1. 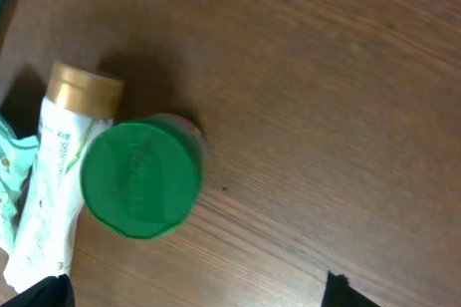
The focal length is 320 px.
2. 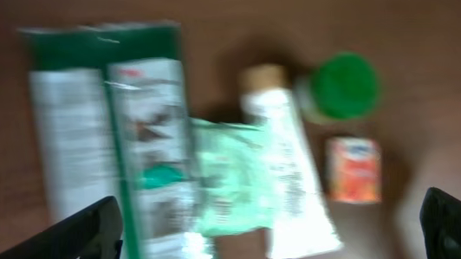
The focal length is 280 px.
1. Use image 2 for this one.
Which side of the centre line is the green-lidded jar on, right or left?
right
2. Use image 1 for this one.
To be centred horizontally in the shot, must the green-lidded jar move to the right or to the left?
right
